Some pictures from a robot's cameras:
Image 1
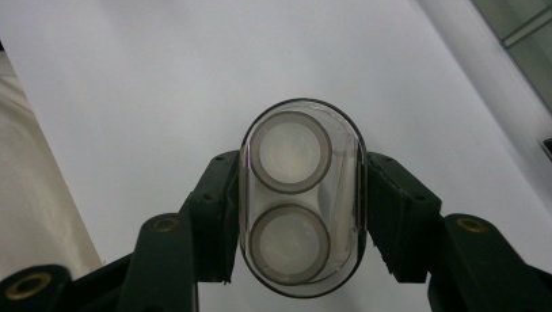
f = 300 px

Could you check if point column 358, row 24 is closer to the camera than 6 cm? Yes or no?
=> No.
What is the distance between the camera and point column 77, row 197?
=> 15.3 cm.
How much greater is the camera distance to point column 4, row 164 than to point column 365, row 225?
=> 8.8 cm.
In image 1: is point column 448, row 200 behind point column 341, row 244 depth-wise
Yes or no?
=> Yes.
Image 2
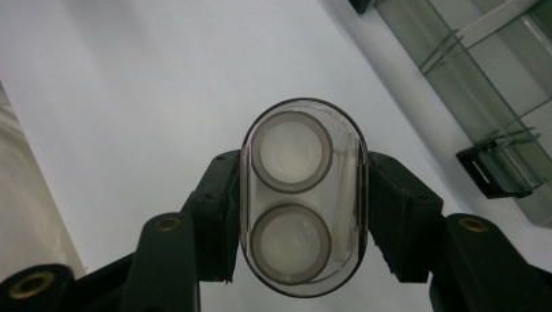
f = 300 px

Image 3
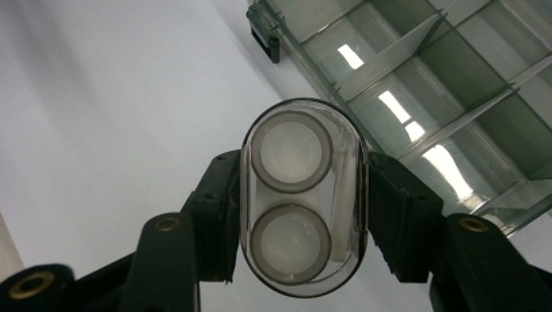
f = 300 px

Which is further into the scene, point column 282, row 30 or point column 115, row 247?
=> Point column 115, row 247.
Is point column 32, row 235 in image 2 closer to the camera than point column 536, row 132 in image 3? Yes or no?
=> No.
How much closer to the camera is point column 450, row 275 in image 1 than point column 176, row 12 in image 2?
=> 12.1 cm.
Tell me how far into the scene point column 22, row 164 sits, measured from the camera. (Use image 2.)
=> 20.9 cm.
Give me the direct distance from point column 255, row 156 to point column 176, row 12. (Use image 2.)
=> 14.6 cm.
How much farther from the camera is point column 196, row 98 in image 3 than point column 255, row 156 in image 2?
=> 11.5 cm.
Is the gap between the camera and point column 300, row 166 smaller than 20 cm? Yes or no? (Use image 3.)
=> Yes.
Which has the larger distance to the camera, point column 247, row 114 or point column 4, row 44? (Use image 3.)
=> Point column 4, row 44.
